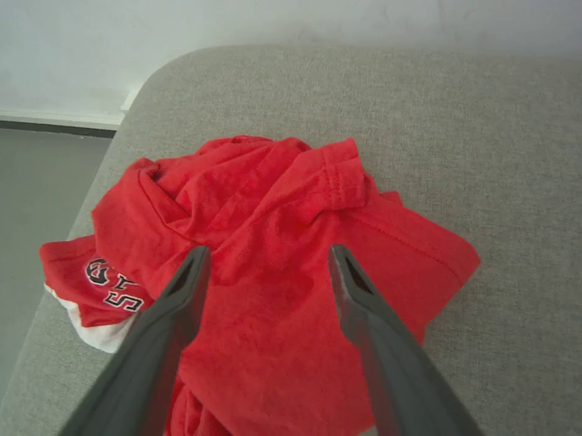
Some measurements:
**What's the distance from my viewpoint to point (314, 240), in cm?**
15.3 cm.

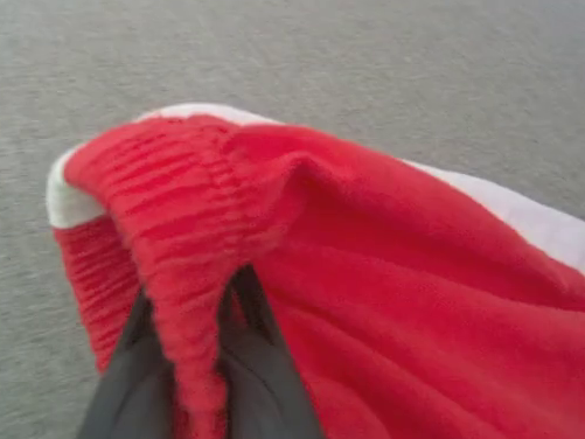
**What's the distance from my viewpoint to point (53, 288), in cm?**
16.3 cm.

